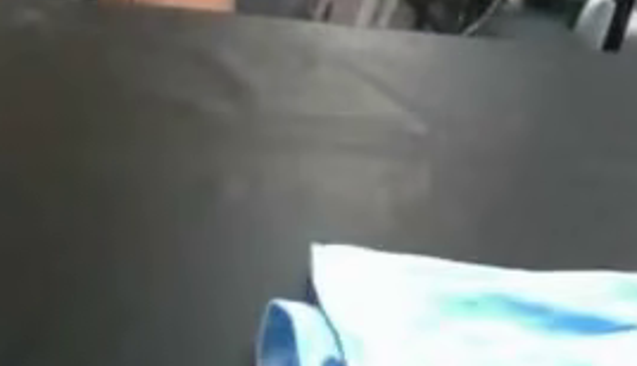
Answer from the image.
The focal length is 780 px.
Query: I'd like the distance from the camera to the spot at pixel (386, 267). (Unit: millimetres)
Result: roughly 293mm
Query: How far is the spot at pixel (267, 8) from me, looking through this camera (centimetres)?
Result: roughly 330.9cm
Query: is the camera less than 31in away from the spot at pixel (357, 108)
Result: yes
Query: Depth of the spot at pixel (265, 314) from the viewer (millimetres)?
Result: roughly 280mm
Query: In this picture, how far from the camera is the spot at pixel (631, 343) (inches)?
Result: roughly 10.8in
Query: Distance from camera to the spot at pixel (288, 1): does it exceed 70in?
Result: yes
